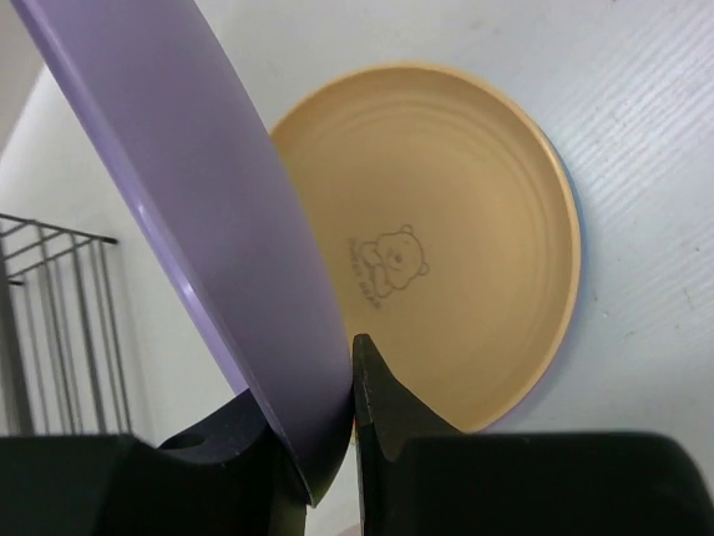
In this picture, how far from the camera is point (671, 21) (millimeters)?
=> Approx. 224mm
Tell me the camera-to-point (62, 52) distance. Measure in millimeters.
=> Approx. 62mm
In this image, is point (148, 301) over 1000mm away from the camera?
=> No
